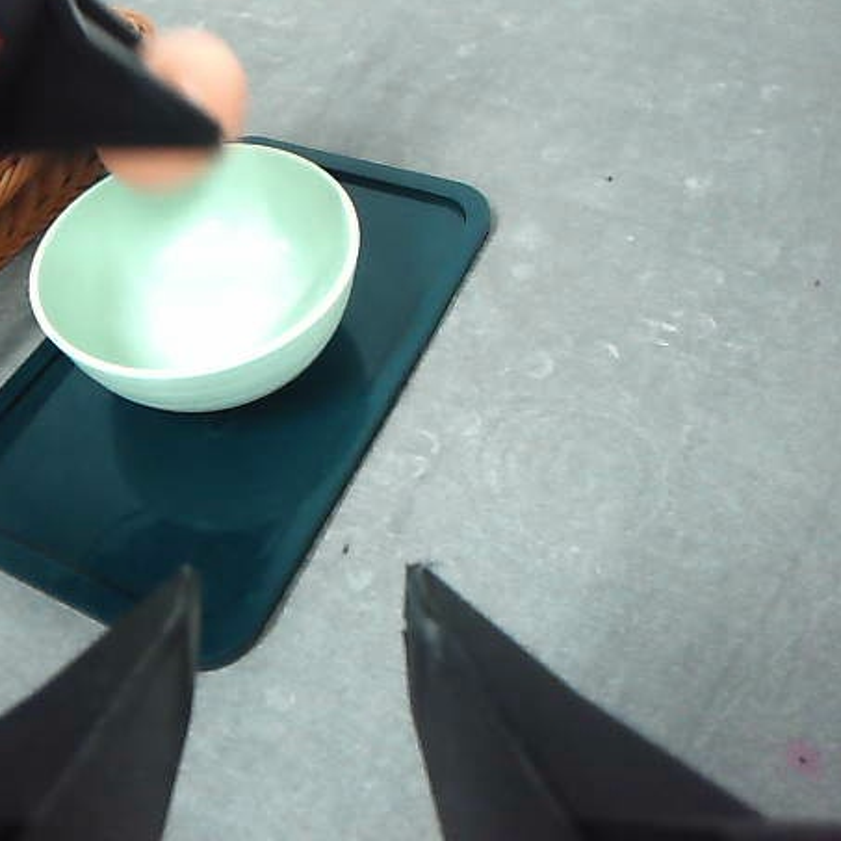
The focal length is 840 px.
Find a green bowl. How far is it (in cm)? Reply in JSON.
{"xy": [194, 297], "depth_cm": 38.8}
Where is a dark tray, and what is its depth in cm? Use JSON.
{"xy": [86, 492], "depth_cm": 34.2}
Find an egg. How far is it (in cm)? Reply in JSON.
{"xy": [194, 62], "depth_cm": 28.1}
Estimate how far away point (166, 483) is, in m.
0.34
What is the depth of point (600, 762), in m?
0.07
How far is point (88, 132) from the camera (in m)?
0.27
